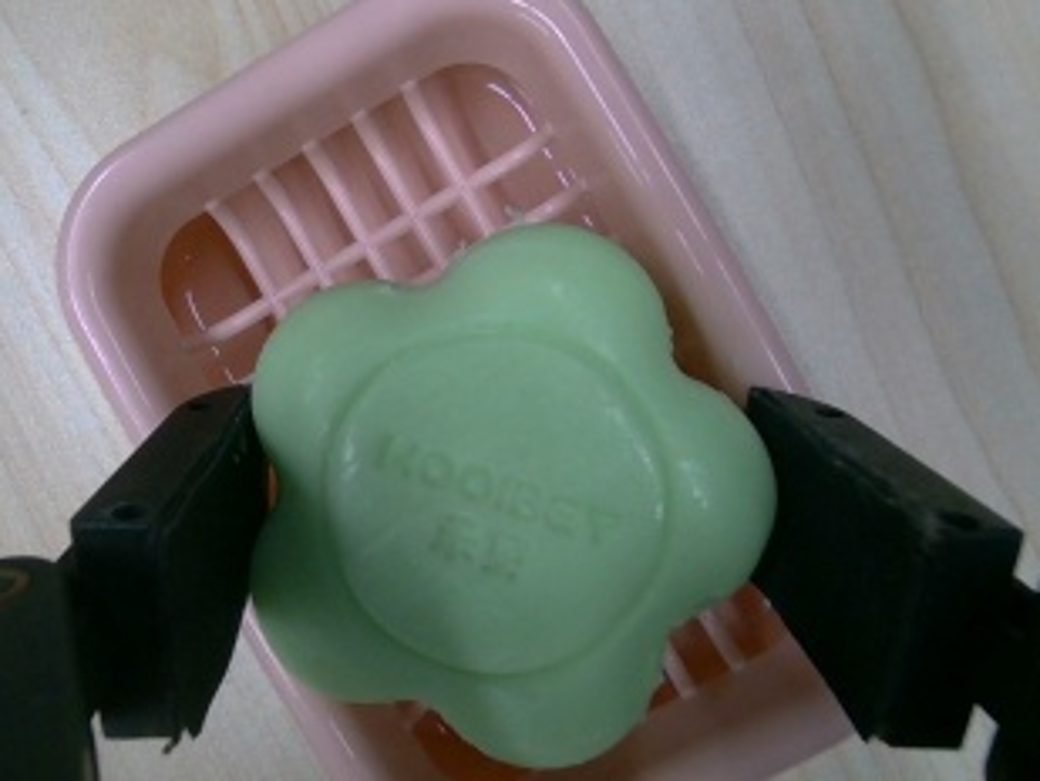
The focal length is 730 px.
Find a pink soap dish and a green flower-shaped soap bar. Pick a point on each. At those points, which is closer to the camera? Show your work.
Pink soap dish: pixel (442, 119), depth ≈ 11.6 cm
Green flower-shaped soap bar: pixel (523, 513), depth ≈ 6.7 cm
Compare the depths: 6.7 < 11.6
Closer to the camera: green flower-shaped soap bar
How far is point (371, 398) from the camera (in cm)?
6.9
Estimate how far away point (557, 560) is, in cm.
6.6
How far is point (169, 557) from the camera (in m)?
0.064
